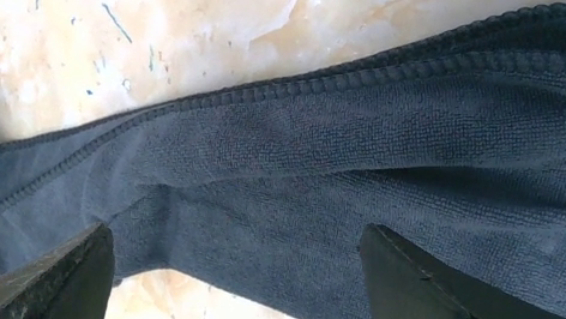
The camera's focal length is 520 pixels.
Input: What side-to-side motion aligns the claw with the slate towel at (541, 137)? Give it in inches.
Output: 3.3 in right.
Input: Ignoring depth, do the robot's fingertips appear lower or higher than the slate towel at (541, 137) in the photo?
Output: Lower.
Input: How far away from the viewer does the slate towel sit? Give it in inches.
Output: ~5.7 in.
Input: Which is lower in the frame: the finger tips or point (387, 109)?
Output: The finger tips.
